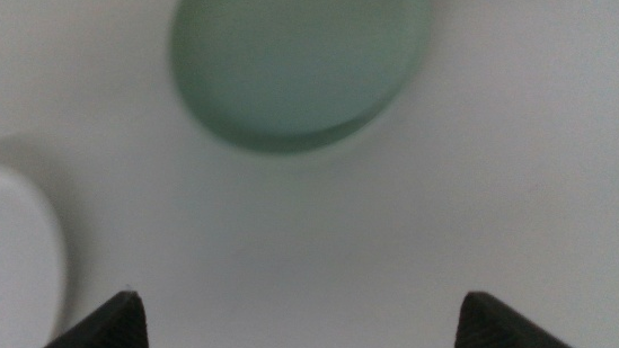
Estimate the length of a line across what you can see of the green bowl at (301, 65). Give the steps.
Physical size ≈ 17.7 cm
Edge pixels: (171, 73), (414, 73)
Apparent size = 414 - 171 = 243 px
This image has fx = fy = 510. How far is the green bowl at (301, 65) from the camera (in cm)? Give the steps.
Depth = focal length × physical size / apparent size = 510 × 17.7 / 243 = 37.1 cm
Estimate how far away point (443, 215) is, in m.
0.33
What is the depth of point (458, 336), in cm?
11.6
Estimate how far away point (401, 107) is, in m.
0.35
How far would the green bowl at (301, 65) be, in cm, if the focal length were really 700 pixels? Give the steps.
Depth = focal length × physical size / apparent size = 700 × 17.7 / 243 = 51.0 cm
